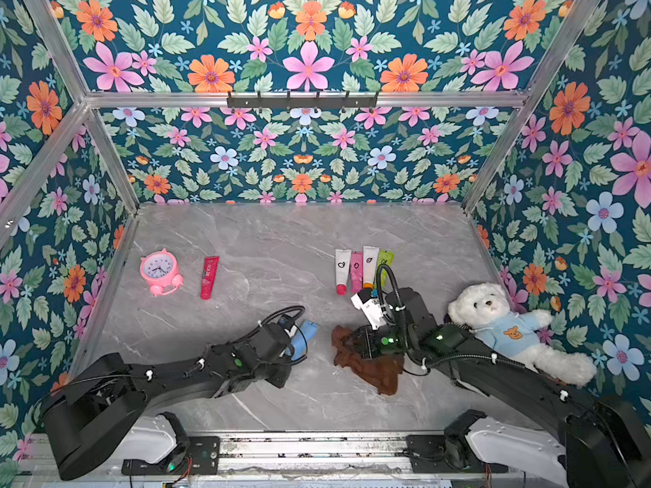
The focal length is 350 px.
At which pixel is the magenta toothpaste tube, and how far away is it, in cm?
(211, 264), 105.5 cm
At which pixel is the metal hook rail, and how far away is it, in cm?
(259, 101), 93.2 cm
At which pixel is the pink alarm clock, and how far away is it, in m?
(160, 269), 1.026 m
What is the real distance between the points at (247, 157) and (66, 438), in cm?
86.1
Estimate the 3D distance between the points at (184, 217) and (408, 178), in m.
0.766
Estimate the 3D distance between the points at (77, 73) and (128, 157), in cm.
27.5
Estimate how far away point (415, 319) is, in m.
0.649
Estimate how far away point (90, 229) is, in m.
1.021
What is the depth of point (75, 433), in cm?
42.6
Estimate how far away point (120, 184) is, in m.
1.159
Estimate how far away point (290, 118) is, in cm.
101.1
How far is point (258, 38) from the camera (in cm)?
83.6
